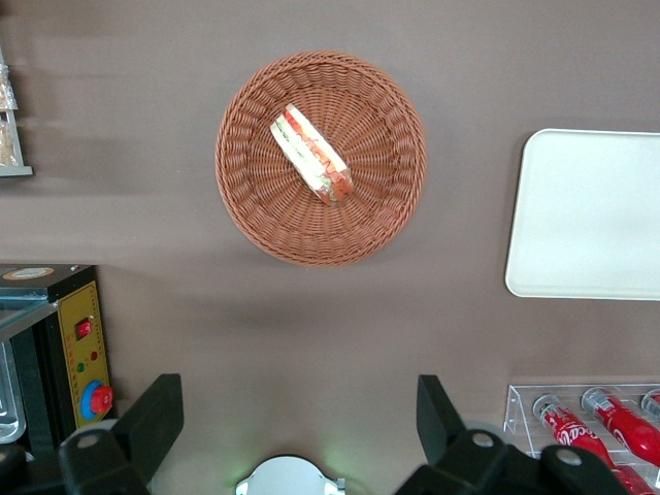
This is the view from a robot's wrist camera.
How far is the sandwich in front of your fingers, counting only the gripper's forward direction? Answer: 370 millimetres
